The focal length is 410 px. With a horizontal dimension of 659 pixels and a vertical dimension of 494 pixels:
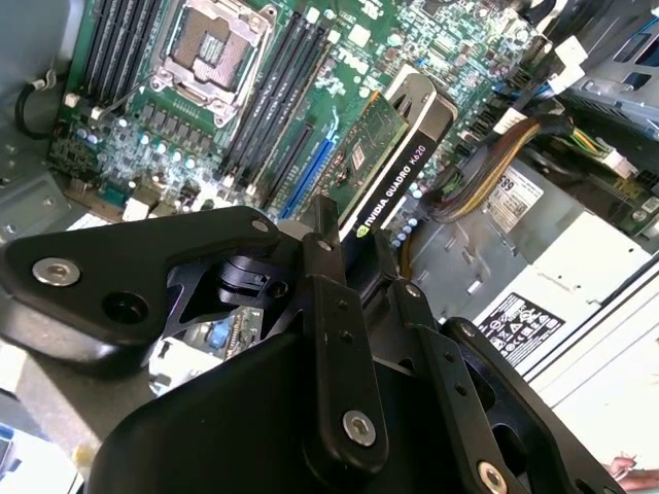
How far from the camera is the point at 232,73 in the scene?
323 millimetres

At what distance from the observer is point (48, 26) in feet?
0.916

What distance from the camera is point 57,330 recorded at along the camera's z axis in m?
0.060

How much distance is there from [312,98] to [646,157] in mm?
247

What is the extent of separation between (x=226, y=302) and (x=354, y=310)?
3.7 cm

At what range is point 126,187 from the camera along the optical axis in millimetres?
368

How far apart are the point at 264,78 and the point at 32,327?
0.994 ft

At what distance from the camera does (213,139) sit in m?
0.350

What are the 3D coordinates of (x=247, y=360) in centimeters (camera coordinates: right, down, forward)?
(-1.5, 2.1, 7.5)

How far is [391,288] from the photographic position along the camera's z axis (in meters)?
0.126

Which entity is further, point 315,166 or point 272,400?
point 315,166

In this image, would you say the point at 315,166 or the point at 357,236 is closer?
the point at 357,236

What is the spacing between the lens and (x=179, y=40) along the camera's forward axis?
0.311m

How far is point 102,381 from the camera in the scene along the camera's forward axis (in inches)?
2.53

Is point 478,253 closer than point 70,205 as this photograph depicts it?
Yes

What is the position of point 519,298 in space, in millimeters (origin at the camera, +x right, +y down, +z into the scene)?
(124, 34, 263)

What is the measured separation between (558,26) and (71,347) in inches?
15.24

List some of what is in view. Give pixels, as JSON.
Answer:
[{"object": "gpu", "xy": [383, 155]}]
